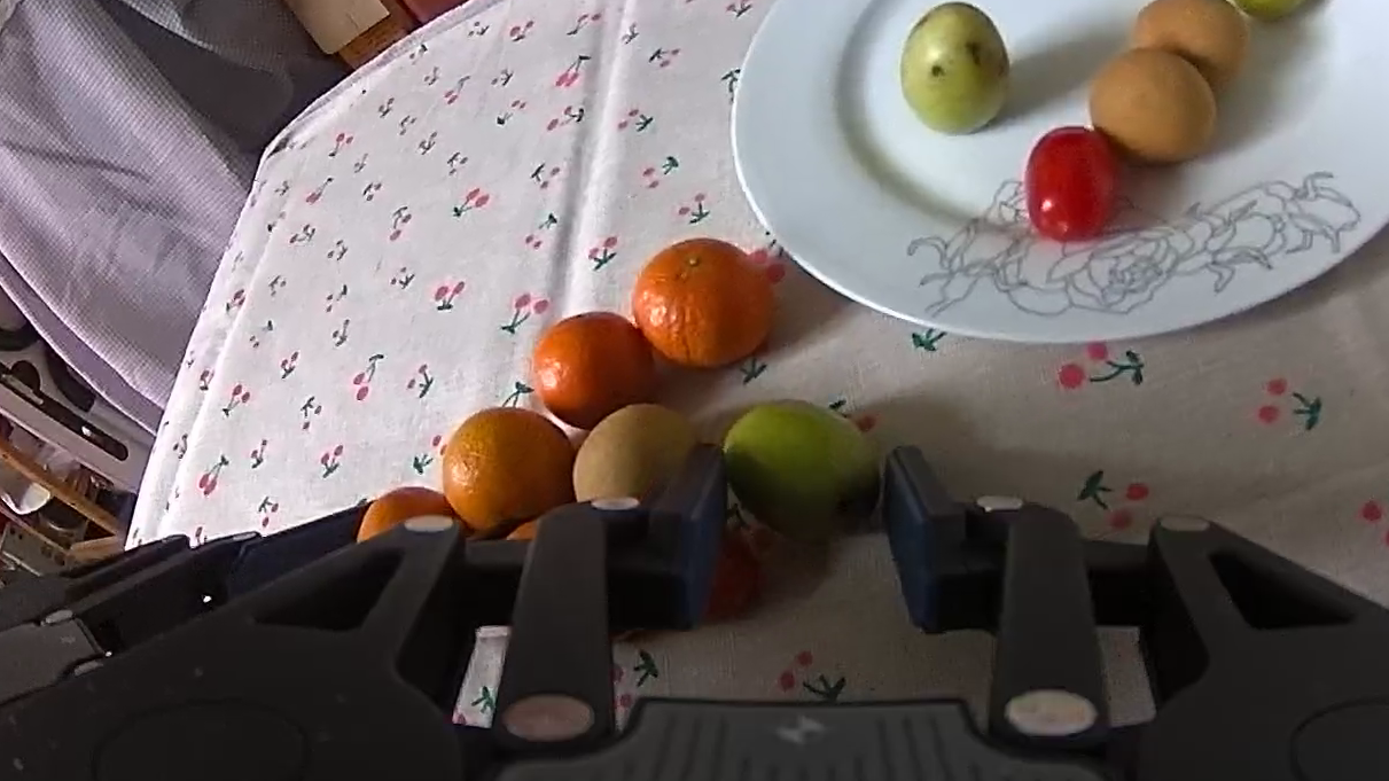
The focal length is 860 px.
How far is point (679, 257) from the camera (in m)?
0.201
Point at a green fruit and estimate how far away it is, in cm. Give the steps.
Position in the image: (953, 65)
Opposite edges: (899, 68), (1008, 68)
Size in the image = 1008 − 899 = 109 px
Actual size ≈ 2.7 cm
Distance from the camera = focal length × actual size / size in the image = 860 × 2.7 / 109 = 21.3 cm
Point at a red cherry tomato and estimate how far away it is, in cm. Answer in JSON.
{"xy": [1074, 174], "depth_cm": 17.4}
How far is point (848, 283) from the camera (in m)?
0.191
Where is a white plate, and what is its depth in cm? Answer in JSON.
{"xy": [1335, 117], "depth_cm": 16.9}
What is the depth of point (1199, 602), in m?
0.069
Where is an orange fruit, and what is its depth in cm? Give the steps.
Position in the image: (704, 304)
Opposite edges: (633, 303), (773, 303)
Size in the image = 773 − 633 = 140 px
Actual size ≈ 3.3 cm
Distance from the camera = focal length × actual size / size in the image = 860 × 3.3 / 140 = 20.3 cm
